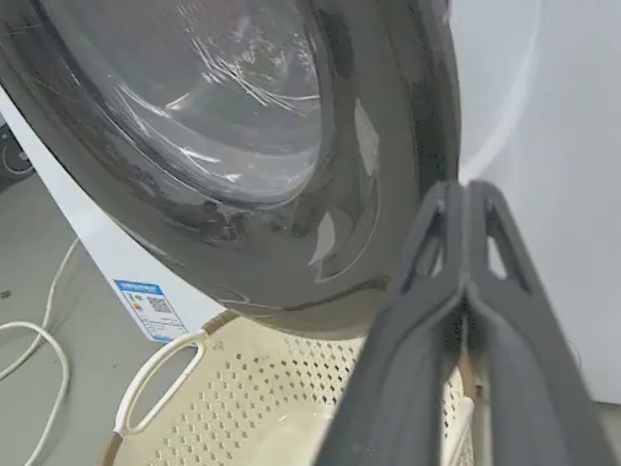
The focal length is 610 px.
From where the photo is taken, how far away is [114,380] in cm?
88.7

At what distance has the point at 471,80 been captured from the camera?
0.42 metres

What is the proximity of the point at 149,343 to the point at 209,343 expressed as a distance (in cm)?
27.8

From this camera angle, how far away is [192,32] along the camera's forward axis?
0.53 metres

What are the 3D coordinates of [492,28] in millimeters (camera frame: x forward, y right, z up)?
(390, 123, 141)

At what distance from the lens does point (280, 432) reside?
0.72m

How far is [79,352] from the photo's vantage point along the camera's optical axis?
957 millimetres

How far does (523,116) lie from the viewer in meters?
0.40

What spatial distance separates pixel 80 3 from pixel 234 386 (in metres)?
0.41

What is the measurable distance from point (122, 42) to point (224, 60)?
0.09 meters

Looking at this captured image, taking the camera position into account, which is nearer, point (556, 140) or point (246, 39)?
point (556, 140)

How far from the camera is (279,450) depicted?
27.77 inches

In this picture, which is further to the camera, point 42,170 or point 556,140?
point 42,170

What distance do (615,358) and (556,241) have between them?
0.15 metres

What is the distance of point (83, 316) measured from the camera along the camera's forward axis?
3.345 ft

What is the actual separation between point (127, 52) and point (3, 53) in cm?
10.0

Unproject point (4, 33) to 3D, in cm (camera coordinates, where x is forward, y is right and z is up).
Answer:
(55.0, -25.2, 16.8)

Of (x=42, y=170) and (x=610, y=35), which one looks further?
(x=42, y=170)

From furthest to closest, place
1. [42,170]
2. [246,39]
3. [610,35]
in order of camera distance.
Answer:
[42,170], [246,39], [610,35]

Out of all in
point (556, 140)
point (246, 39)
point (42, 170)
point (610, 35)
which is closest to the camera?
point (610, 35)

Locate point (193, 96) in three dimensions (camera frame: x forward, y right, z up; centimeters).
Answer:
(56.6, -10.3, 12.3)

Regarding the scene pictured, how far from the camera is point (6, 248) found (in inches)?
49.45

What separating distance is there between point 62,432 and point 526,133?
2.286 ft
